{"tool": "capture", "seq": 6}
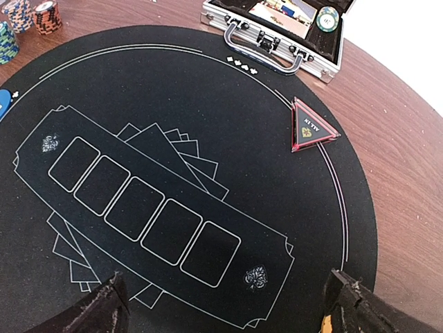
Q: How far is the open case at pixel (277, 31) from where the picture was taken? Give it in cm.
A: roughly 26.9 centimeters
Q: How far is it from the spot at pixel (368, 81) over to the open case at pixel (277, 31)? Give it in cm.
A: roughly 19.2 centimeters
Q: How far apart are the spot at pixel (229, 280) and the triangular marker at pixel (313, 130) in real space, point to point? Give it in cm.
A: roughly 17.3 centimeters
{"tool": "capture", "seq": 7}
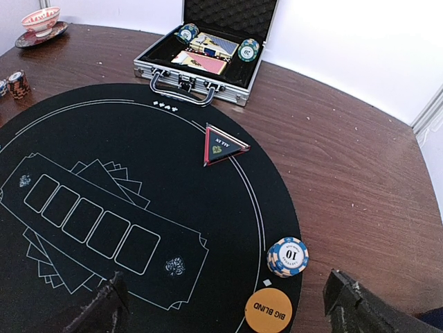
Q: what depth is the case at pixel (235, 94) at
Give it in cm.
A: roughly 35.9 centimeters
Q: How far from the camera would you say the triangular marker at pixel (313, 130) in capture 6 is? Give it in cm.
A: roughly 24.2 centimeters
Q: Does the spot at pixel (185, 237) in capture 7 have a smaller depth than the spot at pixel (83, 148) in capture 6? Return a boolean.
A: false
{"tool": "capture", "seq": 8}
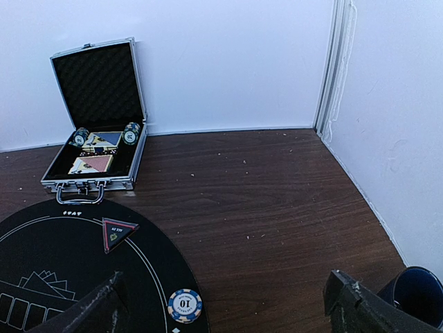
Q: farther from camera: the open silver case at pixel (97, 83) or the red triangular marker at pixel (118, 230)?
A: the open silver case
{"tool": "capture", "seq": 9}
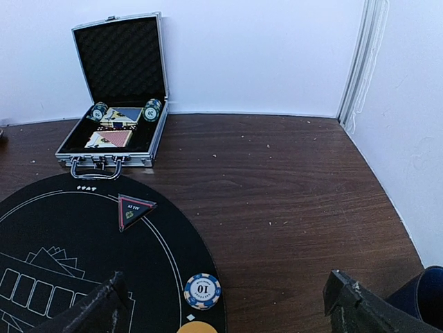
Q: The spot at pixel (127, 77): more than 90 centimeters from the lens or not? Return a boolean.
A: false
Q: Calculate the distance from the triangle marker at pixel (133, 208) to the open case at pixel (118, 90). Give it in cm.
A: roughly 33.2 centimeters
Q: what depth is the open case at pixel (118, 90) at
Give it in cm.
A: roughly 51.5 centimeters
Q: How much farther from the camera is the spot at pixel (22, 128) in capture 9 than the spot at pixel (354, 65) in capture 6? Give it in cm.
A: 16.9 centimeters
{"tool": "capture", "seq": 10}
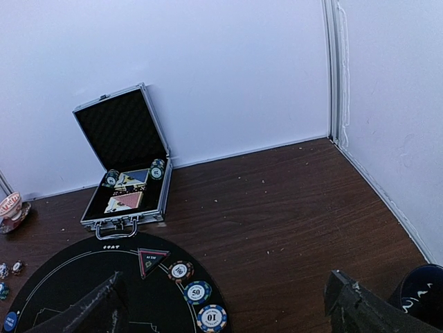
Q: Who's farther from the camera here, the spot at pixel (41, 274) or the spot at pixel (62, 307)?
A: the spot at pixel (41, 274)
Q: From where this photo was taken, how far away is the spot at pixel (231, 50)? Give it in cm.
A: roughly 51.1 centimeters
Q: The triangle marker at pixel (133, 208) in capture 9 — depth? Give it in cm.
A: roughly 33.2 centimeters
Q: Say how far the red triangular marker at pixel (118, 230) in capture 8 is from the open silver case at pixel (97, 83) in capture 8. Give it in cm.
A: roughly 34.2 centimeters
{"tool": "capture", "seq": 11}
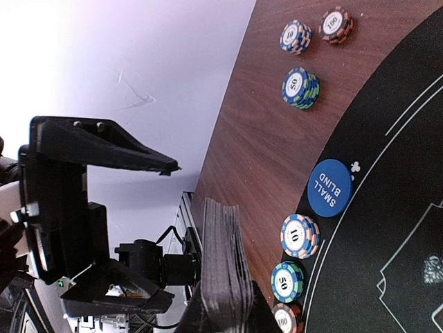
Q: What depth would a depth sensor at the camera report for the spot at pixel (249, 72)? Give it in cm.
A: roughly 36.0 centimeters
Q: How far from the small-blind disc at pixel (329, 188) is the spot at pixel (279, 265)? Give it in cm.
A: roughly 9.0 centimeters
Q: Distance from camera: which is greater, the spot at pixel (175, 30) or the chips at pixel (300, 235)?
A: the spot at pixel (175, 30)
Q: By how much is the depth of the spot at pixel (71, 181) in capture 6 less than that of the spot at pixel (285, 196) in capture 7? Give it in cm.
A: 11.2 centimeters
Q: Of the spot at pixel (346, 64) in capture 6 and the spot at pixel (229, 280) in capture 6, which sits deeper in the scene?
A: the spot at pixel (346, 64) in capture 6
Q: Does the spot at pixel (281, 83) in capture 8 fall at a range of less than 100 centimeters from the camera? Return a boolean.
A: true
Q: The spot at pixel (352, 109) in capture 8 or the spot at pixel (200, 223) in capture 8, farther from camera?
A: the spot at pixel (352, 109) in capture 8
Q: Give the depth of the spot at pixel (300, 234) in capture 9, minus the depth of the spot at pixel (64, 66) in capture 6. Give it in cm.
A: 10.0 centimeters
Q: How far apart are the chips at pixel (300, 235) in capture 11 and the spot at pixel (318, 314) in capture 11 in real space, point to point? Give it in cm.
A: roughly 7.5 centimeters
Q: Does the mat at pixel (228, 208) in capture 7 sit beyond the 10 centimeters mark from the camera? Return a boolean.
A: true
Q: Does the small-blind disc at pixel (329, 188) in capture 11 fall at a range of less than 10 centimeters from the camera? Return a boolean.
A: false
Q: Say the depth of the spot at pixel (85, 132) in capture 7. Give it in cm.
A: roughly 28.5 centimeters
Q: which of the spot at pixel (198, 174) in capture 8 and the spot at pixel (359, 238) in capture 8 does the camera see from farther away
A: the spot at pixel (198, 174) in capture 8
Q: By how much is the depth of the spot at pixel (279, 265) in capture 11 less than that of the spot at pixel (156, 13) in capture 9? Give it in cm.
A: 17.7 centimeters
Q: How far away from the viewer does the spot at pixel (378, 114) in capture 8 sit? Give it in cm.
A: roughly 41.9 centimeters
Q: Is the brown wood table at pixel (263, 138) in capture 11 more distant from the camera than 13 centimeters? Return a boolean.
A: true
